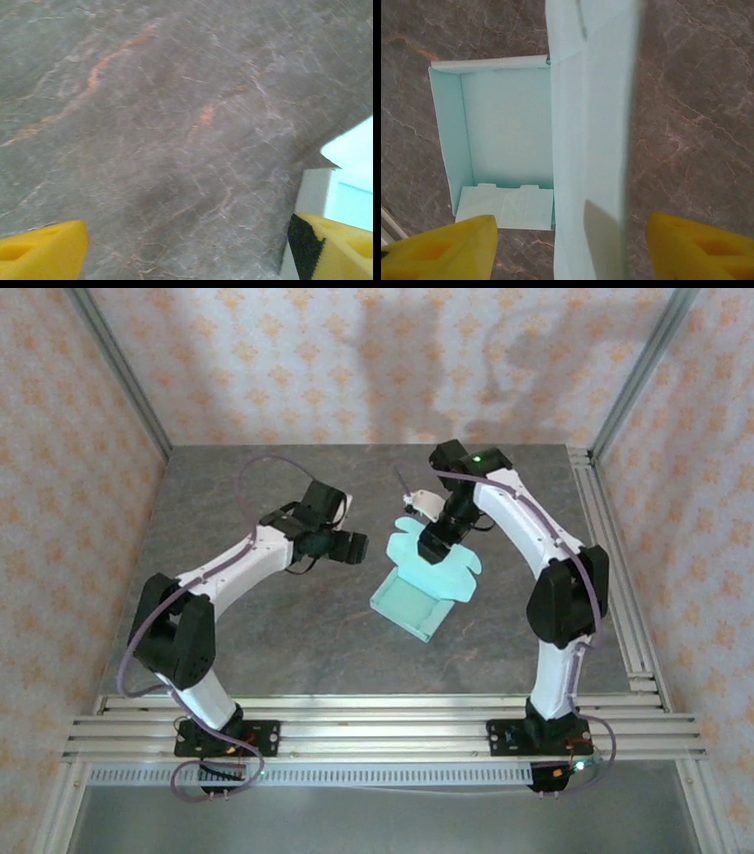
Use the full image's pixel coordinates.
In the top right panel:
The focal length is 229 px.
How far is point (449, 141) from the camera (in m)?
0.221
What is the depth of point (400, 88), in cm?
24.3
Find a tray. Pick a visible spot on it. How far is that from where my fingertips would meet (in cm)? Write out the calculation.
Where the fingertips would meet: pixel (570, 224), depth ~ 9.3 cm
Tray: pixel (498, 128), depth ~ 23.9 cm
Forward = object depth - fingertip depth = 23.9 - 9.3 = 14.6 cm
Right of the fingertips ~ -7.6 cm
Down from the fingertips ~ -4.5 cm
Straight-line distance = sqrt(forward**2 + right**2 + down**2) = sqrt(14.6**2 + (-7.6)**2 + (-4.5)**2) = 17.1 cm
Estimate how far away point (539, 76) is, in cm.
22.0
